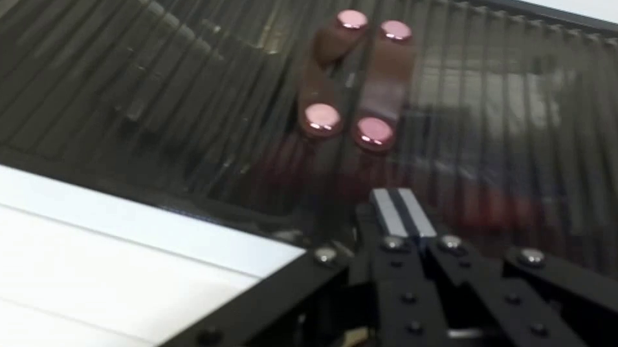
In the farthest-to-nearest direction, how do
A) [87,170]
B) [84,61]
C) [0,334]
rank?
[84,61], [87,170], [0,334]

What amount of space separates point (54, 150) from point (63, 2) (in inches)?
4.15

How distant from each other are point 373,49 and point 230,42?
7.8cm

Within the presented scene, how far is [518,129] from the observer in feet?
0.78

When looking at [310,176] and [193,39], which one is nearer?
[310,176]

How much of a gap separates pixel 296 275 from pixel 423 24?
21.3 centimetres

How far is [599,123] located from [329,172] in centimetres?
14.7

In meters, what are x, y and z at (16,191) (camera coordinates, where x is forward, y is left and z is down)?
(0.181, 0.112, 0.007)

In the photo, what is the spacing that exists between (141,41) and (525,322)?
0.22 meters

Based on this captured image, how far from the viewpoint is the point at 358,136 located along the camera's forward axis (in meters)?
0.22

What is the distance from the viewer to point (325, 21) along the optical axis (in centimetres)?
27.2

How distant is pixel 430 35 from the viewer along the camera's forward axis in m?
0.28

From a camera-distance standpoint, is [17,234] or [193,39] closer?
[17,234]

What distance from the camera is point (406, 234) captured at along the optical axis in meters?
0.14

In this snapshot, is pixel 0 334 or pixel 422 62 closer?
pixel 0 334

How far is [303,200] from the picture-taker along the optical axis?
0.20 m

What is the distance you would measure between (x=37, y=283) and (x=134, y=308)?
3.5 centimetres

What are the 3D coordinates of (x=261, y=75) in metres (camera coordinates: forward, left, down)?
(0.241, 0.024, -0.050)

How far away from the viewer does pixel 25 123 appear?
0.669 feet

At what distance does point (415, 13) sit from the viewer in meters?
0.29

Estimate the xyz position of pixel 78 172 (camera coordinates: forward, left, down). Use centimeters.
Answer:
(19.2, 9.4, 0.0)

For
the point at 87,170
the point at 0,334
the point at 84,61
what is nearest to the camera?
the point at 0,334

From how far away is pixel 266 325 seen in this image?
9.4 cm
